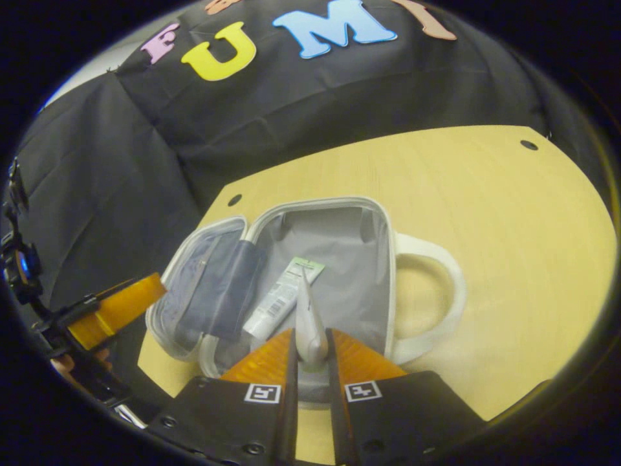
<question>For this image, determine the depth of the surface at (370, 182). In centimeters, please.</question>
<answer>39.5</answer>
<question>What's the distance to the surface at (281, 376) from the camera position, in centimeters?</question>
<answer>7.8</answer>
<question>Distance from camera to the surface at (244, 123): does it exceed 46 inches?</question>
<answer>no</answer>
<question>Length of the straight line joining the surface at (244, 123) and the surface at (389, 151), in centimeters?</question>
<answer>55.0</answer>
